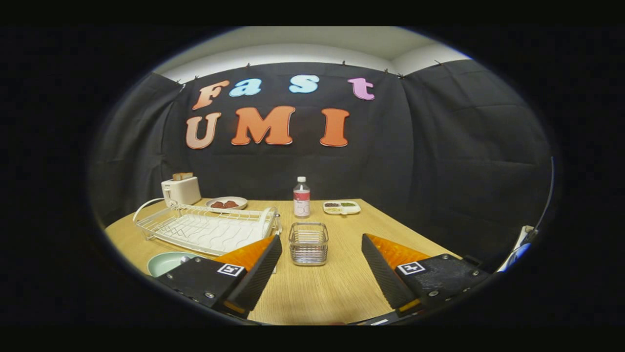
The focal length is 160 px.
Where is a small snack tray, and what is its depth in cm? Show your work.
Position in the image: (342, 207)
Edge pixels: (322, 208), (360, 208)
Size in the image = 360 − 322 = 38 px
True size ≈ 16.2 cm
Distance from the camera = focal length × true size / size in the image = 160 × 16.2 / 38 = 68.2 cm
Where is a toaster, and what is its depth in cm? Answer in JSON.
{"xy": [181, 189], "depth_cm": 53.7}
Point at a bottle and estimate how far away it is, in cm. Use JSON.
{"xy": [301, 197], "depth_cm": 57.0}
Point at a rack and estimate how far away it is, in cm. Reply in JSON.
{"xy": [205, 227], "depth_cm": 41.2}
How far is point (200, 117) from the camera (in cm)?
73.7
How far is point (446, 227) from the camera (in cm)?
65.1
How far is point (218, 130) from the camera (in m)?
0.763
